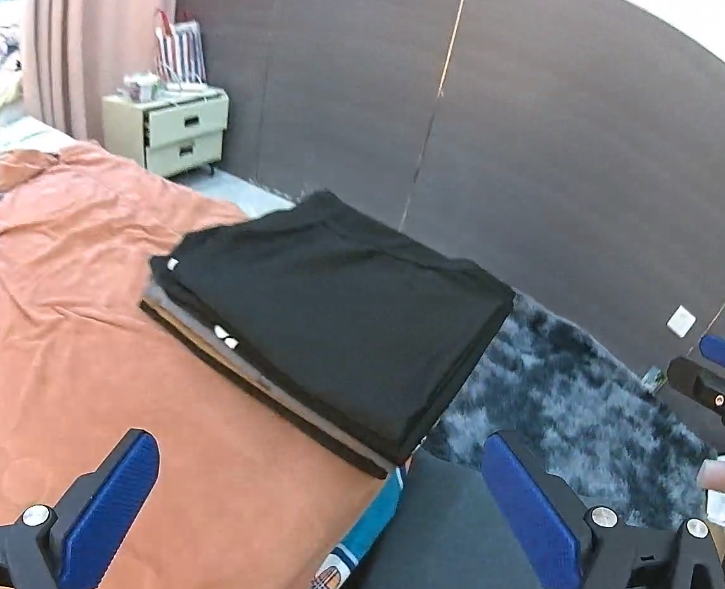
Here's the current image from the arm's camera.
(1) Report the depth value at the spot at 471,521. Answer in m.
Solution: 0.447 m
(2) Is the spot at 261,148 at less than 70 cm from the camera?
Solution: Nope
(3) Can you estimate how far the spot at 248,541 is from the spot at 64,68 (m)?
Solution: 1.665 m
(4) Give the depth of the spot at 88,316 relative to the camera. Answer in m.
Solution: 0.381 m
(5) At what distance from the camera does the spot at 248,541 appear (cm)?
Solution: 25.5 cm
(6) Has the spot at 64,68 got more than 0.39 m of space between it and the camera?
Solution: Yep
